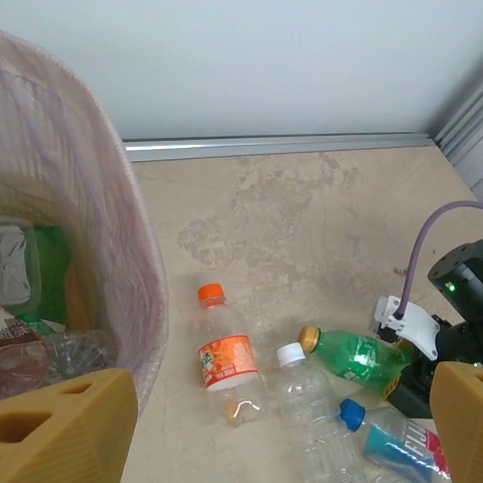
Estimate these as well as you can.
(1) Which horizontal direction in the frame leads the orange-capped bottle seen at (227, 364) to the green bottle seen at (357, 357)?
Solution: right
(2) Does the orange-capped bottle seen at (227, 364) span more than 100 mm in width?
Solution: no
